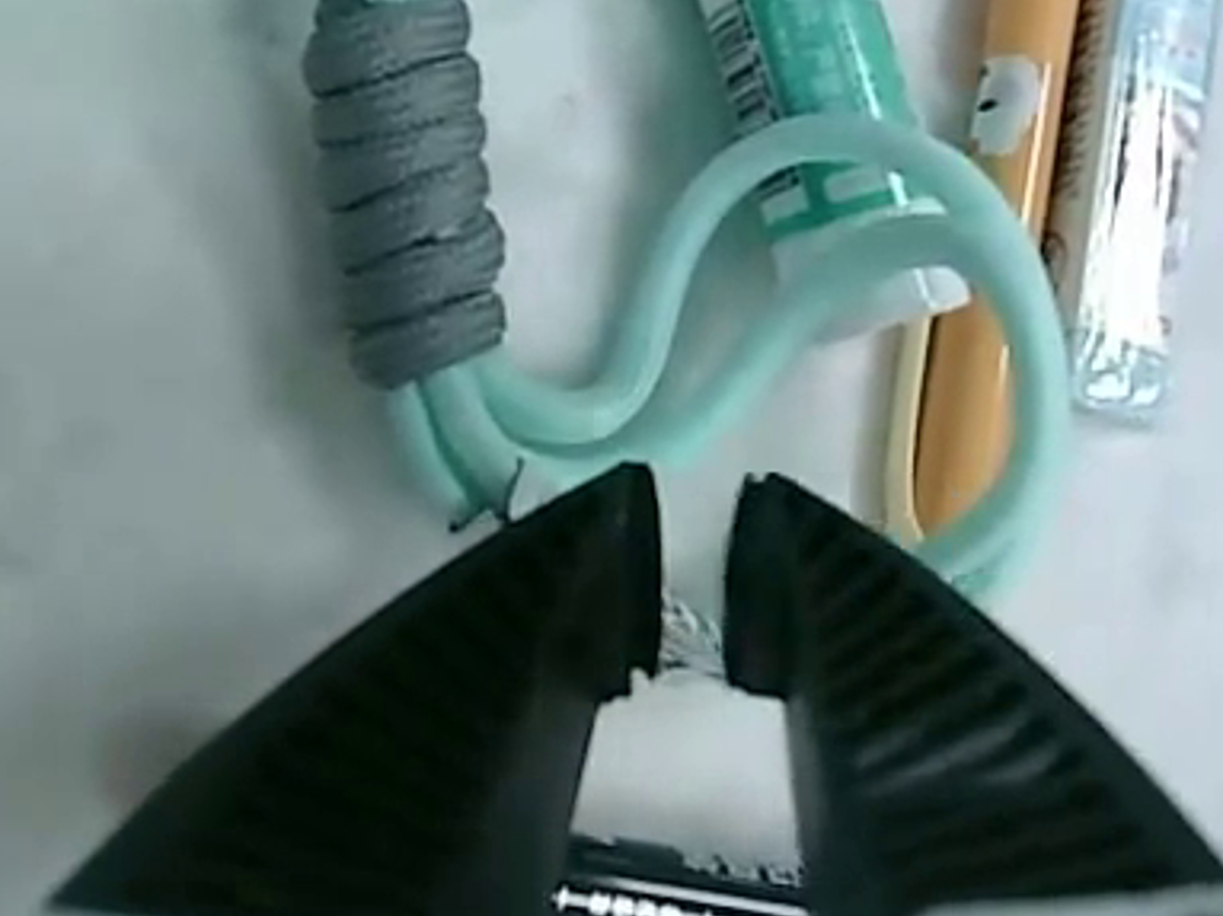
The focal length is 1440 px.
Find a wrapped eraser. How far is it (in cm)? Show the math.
Location: (1147, 177)
Edges: (1055, 172), (1182, 191)
Span in the image = √((1182 - 1055)² + (191 - 172)²) = 128 px
Physical span ≈ 1.6 cm
Depth = focal length × physical span / span in the image = 1440 × 1.6 / 128 = 18.0 cm
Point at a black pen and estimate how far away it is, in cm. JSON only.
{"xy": [681, 908], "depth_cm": 13.7}
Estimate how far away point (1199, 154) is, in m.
0.20
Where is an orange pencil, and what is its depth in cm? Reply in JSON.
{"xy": [1033, 36], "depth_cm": 17.5}
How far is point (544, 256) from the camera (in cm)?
15.3
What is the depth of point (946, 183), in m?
0.14
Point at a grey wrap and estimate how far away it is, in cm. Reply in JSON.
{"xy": [407, 177], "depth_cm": 12.7}
